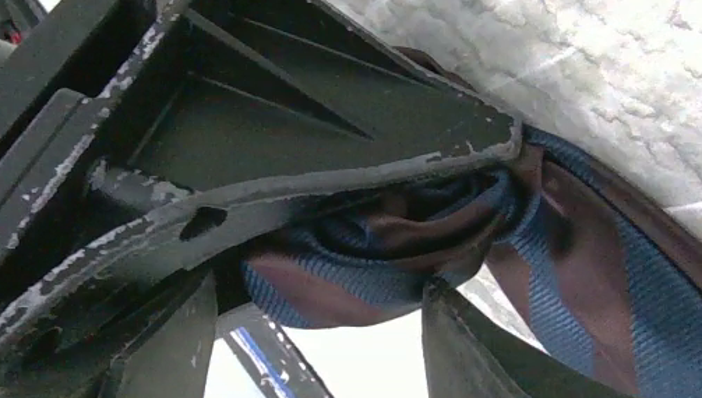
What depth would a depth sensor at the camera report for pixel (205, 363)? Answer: Around 13.5 centimeters
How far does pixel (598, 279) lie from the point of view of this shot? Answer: Around 14.7 centimeters
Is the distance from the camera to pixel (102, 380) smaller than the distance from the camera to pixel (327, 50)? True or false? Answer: True
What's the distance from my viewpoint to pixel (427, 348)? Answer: Around 13.5 centimeters
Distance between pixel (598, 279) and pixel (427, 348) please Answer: Around 4.6 centimeters
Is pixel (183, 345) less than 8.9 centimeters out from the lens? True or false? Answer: False
